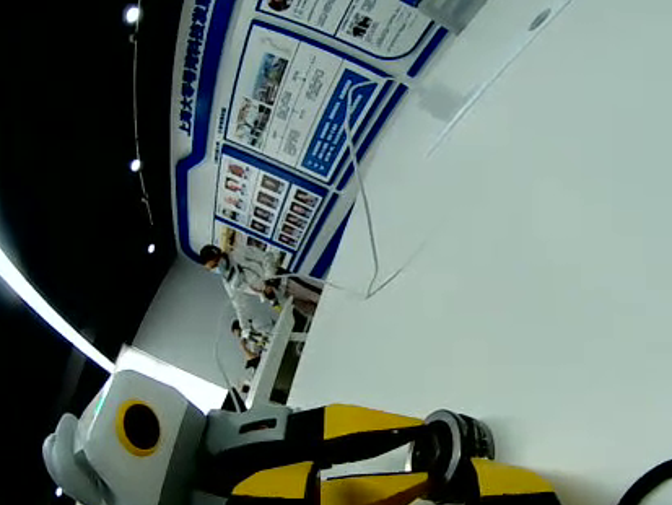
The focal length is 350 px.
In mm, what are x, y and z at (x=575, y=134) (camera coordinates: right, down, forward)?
(131, -74, 153)

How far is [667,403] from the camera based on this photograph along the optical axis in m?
0.05

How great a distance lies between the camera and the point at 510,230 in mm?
181

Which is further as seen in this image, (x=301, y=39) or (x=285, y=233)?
(x=285, y=233)

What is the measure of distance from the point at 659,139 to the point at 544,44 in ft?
0.74

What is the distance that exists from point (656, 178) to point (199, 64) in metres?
2.89

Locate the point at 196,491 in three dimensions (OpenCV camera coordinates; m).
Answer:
(-0.076, 0.113, 0.130)

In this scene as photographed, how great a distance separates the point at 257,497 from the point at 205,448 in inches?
3.72

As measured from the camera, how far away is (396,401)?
8.68 inches

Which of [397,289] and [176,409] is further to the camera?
[397,289]

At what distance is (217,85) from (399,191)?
2496 mm

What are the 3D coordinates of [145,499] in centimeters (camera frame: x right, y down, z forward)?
(-8.5, 9.4, 9.8)

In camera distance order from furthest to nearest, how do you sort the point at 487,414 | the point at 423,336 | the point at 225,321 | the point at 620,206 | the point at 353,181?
1. the point at 225,321
2. the point at 353,181
3. the point at 423,336
4. the point at 487,414
5. the point at 620,206

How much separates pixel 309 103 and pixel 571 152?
2.49m

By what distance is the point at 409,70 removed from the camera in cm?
199.0

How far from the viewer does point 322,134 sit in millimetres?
2573

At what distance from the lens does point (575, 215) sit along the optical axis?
0.13 metres

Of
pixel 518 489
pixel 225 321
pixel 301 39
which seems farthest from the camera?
pixel 225 321

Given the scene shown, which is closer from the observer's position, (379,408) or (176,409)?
(176,409)

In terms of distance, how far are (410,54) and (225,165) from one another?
1.93m

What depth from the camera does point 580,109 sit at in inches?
6.14

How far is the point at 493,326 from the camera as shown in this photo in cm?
15.7

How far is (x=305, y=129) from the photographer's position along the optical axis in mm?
2582
